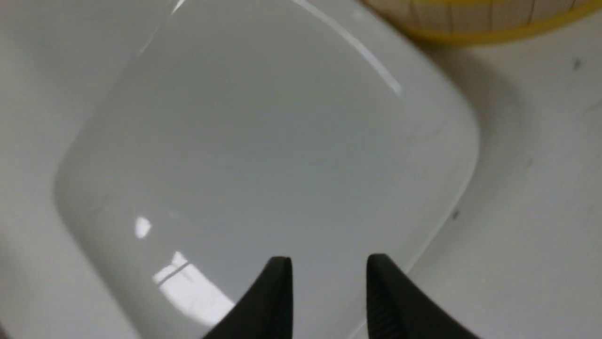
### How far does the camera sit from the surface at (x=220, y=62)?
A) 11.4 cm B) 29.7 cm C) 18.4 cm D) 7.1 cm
B

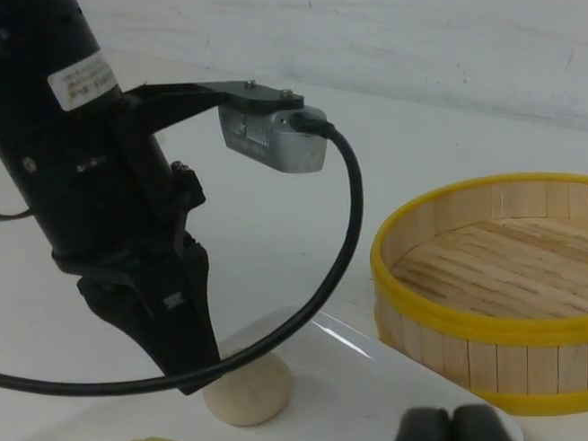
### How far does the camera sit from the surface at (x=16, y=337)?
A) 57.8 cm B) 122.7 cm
A

